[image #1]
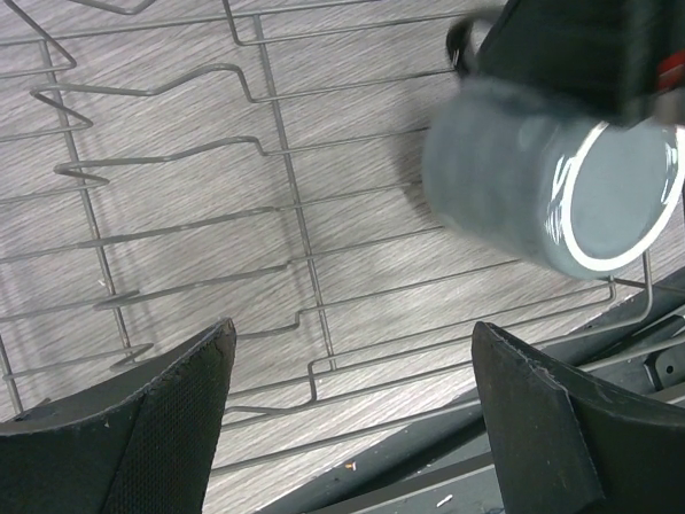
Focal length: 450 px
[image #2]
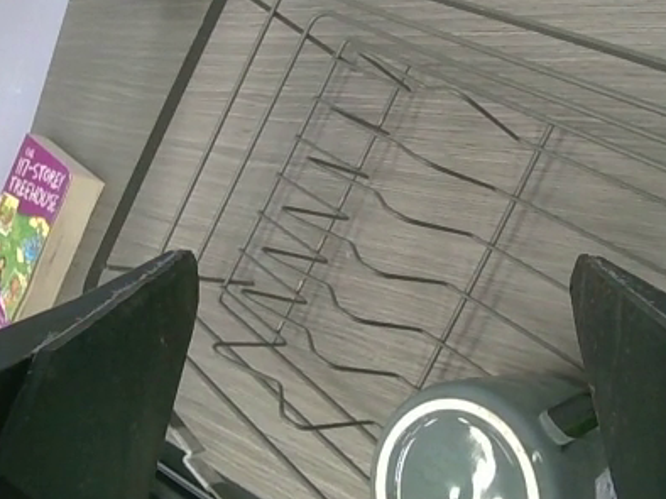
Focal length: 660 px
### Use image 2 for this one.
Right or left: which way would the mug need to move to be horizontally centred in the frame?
Left

